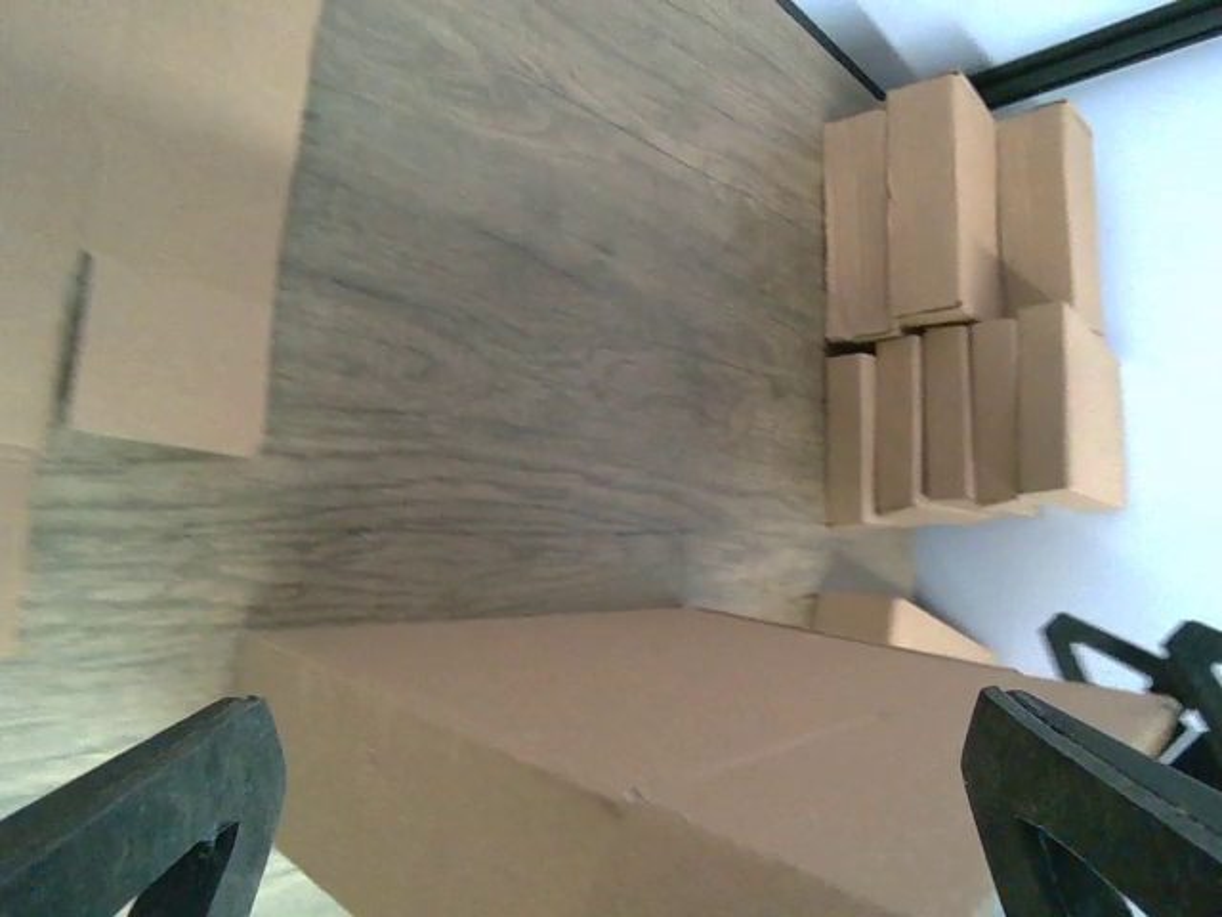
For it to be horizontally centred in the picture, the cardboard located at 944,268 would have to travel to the left.
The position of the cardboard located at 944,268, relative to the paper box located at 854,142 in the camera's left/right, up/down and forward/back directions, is 2.0 inches to the right, 4.5 inches down and 1.9 inches back.
